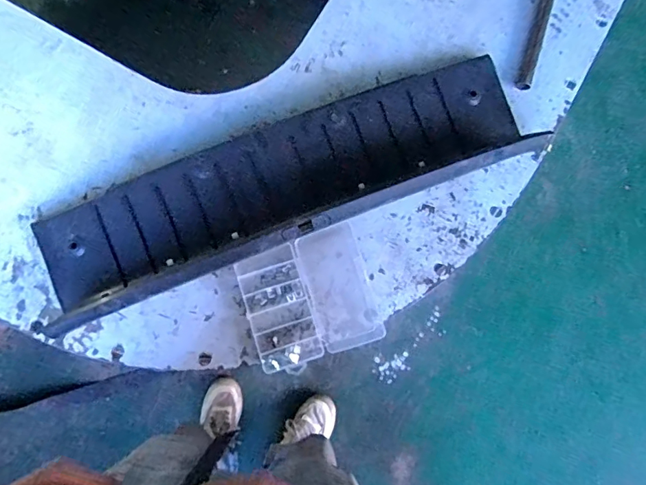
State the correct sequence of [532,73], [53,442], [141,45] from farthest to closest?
[141,45], [53,442], [532,73]

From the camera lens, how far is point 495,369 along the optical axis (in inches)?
50.11

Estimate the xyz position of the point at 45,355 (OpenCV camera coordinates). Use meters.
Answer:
(-0.774, 0.315, 1.262)

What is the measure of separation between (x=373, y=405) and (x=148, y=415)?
0.617m

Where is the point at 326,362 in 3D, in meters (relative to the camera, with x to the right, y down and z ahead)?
(0.011, 0.326, 1.233)

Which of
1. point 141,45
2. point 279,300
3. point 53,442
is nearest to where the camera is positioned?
point 279,300

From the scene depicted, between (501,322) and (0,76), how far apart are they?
4.309ft

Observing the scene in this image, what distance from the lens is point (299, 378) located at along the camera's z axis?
1.231 metres

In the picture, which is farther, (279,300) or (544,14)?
(544,14)

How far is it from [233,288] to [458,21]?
2.242 ft

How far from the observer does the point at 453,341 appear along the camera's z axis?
131.0 centimetres

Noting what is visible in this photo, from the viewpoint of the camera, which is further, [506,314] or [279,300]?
[506,314]

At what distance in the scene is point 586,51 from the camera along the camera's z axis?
908mm

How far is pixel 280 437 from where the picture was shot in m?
1.197

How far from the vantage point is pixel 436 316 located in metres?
1.307

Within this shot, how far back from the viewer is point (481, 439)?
1.239 metres

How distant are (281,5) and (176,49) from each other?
421mm

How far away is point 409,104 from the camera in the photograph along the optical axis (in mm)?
796

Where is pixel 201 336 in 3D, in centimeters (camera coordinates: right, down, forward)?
(-20.7, 16.0, 77.3)

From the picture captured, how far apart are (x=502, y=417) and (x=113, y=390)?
1.070 metres

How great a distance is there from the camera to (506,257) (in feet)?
4.324

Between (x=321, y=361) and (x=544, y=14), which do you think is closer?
(x=544, y=14)

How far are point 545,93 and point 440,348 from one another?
0.734 metres
